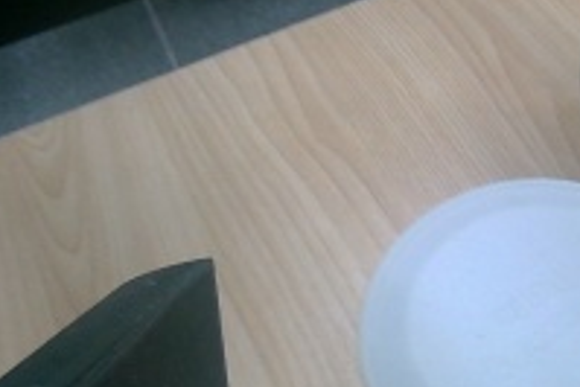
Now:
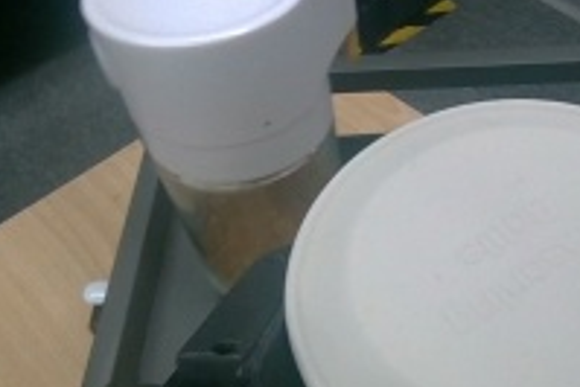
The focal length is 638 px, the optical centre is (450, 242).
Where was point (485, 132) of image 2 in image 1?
moved
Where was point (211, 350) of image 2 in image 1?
on the gripper
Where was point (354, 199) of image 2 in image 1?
moved
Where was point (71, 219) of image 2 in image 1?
[374, 36]
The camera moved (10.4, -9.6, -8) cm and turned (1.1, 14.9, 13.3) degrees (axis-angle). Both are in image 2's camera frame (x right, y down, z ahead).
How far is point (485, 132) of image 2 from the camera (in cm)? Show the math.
In image 1: it moved, so can't triangulate
Estimated depth: about 9.1 cm
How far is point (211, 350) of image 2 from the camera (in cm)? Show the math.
In image 1: it moves with the camera, so can't triangulate
Estimated depth: about 7.4 cm
